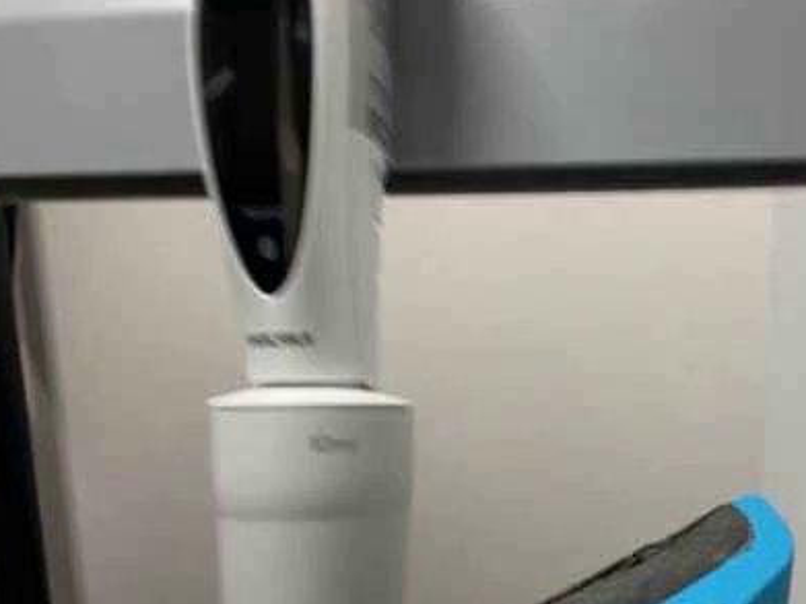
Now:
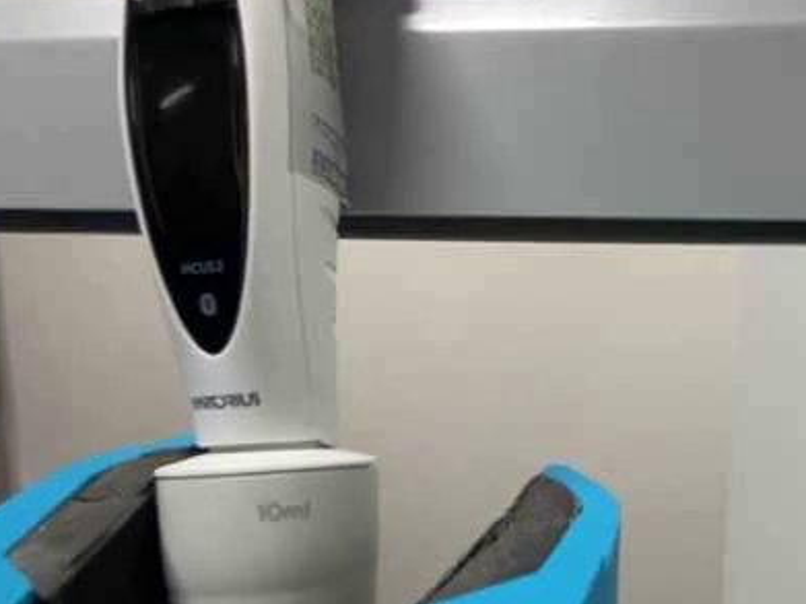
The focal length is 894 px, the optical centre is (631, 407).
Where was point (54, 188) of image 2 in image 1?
[128, 152]
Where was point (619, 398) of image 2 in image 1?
[651, 381]
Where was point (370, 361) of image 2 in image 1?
[406, 349]
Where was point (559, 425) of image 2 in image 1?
[593, 408]
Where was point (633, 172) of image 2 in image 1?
[673, 117]
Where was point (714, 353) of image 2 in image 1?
[745, 333]
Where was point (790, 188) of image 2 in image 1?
out of view
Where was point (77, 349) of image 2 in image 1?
[125, 344]
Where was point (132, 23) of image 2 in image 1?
out of view
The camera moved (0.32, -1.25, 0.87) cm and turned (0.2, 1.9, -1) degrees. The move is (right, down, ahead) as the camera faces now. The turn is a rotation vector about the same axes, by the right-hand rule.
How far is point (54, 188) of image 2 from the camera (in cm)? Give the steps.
Match in image 1: (128, 152)
Lens distortion: too large to triangulate
Depth by eye ~ 19.5 cm
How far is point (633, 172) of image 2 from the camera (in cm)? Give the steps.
Match in image 1: (673, 117)
Lens distortion: small
With the camera's turn undone = (673, 117) rotated by (-0.2, -1.9, 1) degrees = (648, 121)
Disparity in y = 121 - 172 = -51 px
Pixels from centre = 121 - 407 = -286 px
Depth = (focal length * move down - pixels from centre * move ahead) / disparity = (894 * (-1.25) - (-286) * 0.87) / (-51) = (-1117.5 - (-248.82)) / (-51) = -868.68 / (-51) = 17.0 cm
